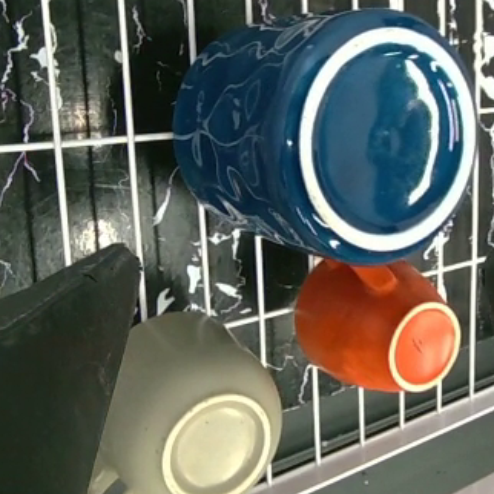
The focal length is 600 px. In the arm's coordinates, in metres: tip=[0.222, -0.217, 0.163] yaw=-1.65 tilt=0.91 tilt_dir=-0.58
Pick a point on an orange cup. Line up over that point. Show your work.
Orange cup: pixel (373, 330)
Spot straight below the gripper: (143, 192)
Error right in the image ~ 0.067 m
Error up in the image ~ -0.050 m
Image right, in the arm's axes = (cos(yaw), sin(yaw)) = (cos(-1.65), sin(-1.65)) = (-0.079, -0.997)
Image up, in the arm's axes = (-sin(yaw), cos(yaw)) = (0.997, -0.079)
Move = error right * image right + error up * image up = 0.067 * (-0.079, -0.997) + (-0.050) * (0.997, -0.079) = (-0.055, -0.063) m
Goal = tip + move = (0.222, -0.217) + (-0.055, -0.063) = (0.167, -0.280) m
Length of the move = sqrt((-0.055)**2 + (-0.063)**2) = 0.084 m
Lined up already (within 0.02 m)? 0.084 >= 0.02, so no
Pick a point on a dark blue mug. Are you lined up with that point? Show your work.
Dark blue mug: pixel (335, 134)
Spot straight below the gripper: (143, 192)
Error right in the image ~ 0.022 m
Error up in the image ~ 0.030 m
Image right, in the arm's axes = (cos(yaw), sin(yaw)) = (cos(-1.65), sin(-1.65)) = (-0.079, -0.997)
Image up, in the arm's axes = (-sin(yaw), cos(yaw)) = (0.997, -0.079)
Move = error right * image right + error up * image up = 0.022 * (-0.079, -0.997) + 0.030 * (0.997, -0.079) = (0.028, -0.024) m
Goal = tip + move = (0.222, -0.217) + (0.028, -0.024) = (0.250, -0.241) m
Length of the move = sqrt(0.028**2 + (-0.024)**2) = 0.037 m
Lined up (within 0.02 m)? 0.037 >= 0.02, so no
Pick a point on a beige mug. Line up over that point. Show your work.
Beige mug: pixel (189, 422)
Spot straight below the gripper: (143, 192)
Error right in the image ~ -0.013 m (measured in the arm's xy plane; from this camera angle, the point appears right of the landing spot)
Error up in the image ~ -0.065 m
Image right, in the arm's axes = (cos(yaw), sin(yaw)) = (cos(-1.65), sin(-1.65)) = (-0.079, -0.997)
Image up, in the arm's axes = (-sin(yaw), cos(yaw)) = (0.997, -0.079)
Move = error right * image right + error up * image up = -0.013 * (-0.079, -0.997) + (-0.065) * (0.997, -0.079) = (-0.064, 0.018) m
Goal = tip + move = (0.222, -0.217) + (-0.064, 0.018) = (0.158, -0.199) m
Length of the move = sqrt((-0.064)**2 + 0.018**2) = 0.066 m
Lined up already (within 0.02 m)? 0.066 >= 0.02, so no
